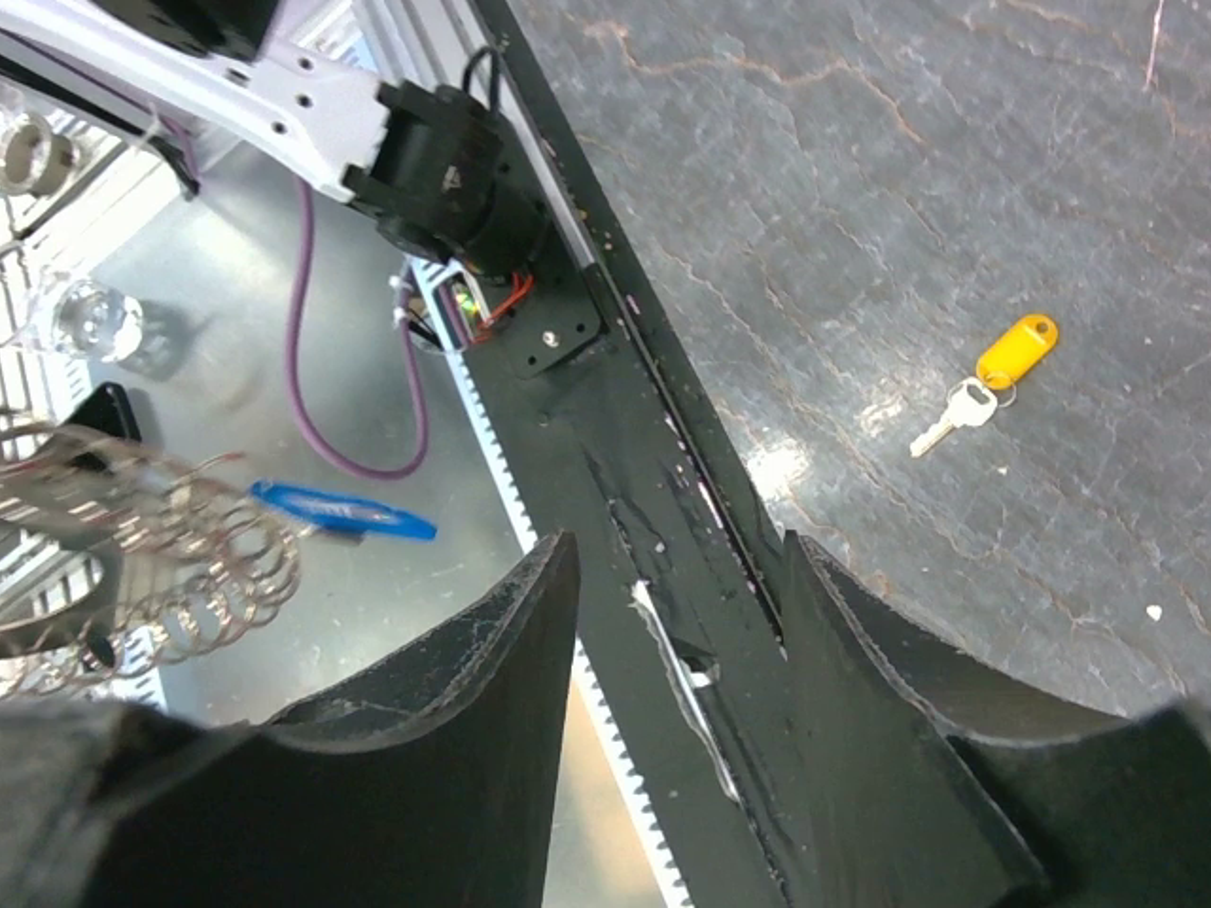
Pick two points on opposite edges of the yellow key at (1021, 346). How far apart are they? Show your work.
Real size ≈ 4.8 cm
Edge pixels: (984, 382), (1050, 320)
Apparent size = √((1050 - 984)² + (382 - 320)²) = 91 px
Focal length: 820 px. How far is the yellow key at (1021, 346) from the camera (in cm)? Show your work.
Depth = focal length · real size / apparent size = 820 · 4.8 / 91 = 43.3 cm
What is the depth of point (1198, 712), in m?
0.034
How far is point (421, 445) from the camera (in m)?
0.572
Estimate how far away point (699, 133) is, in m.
0.530
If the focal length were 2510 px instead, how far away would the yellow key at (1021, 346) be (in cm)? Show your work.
Depth = focal length · real size / apparent size = 2510 · 4.8 / 91 = 132.4 cm
